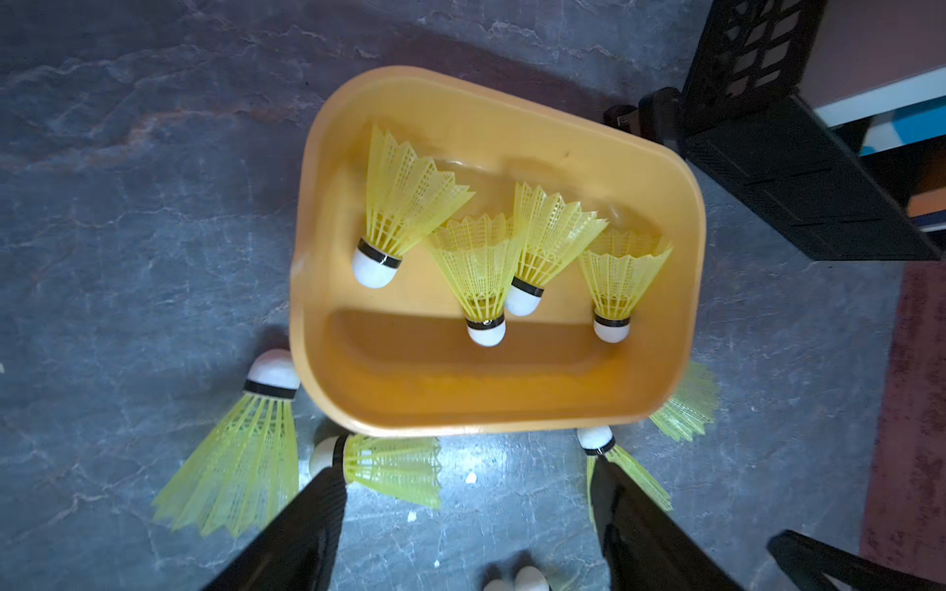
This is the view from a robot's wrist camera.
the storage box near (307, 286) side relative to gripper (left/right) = left
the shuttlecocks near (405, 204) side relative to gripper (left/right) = left
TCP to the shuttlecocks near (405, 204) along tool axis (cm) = 11
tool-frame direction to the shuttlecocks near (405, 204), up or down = up
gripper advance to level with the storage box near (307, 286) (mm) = 70
